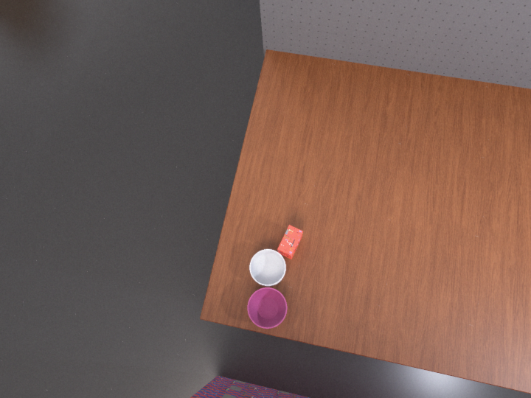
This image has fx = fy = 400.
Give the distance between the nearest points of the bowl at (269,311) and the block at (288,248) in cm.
10.1
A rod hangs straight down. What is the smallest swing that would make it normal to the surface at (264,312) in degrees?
1
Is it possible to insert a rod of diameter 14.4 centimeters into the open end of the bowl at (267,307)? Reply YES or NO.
NO
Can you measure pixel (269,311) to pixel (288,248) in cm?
18.9
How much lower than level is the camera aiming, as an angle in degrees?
73
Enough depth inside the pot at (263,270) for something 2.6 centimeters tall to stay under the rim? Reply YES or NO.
YES
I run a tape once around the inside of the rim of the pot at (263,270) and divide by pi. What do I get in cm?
9.7
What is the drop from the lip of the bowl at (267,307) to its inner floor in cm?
5.3
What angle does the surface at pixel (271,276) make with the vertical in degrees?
90
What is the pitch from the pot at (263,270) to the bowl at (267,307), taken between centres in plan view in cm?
11.1
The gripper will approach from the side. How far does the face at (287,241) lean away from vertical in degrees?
90
